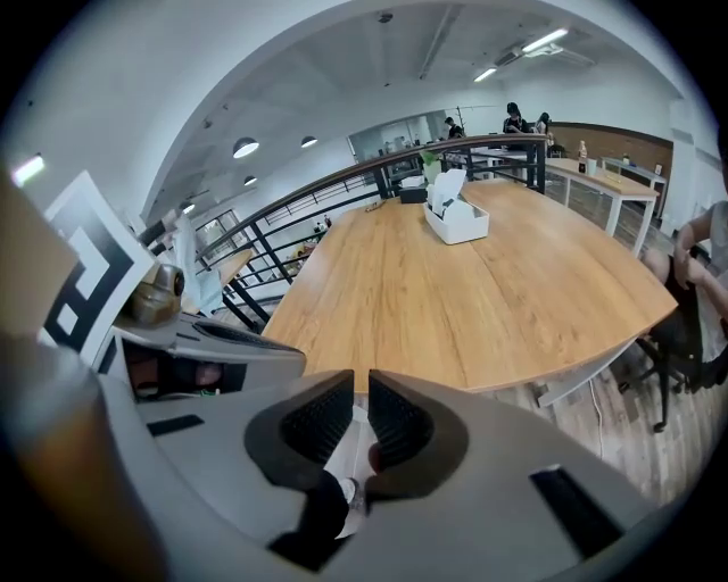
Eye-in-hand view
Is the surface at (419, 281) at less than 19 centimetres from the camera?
No.

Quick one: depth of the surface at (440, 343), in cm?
23.5 centimetres.

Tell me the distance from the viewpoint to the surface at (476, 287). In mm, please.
284 millimetres.

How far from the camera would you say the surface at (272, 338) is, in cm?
37.1 centimetres.

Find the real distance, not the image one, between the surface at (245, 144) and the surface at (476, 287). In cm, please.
363.1 centimetres.

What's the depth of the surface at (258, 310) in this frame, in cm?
145.1 centimetres.

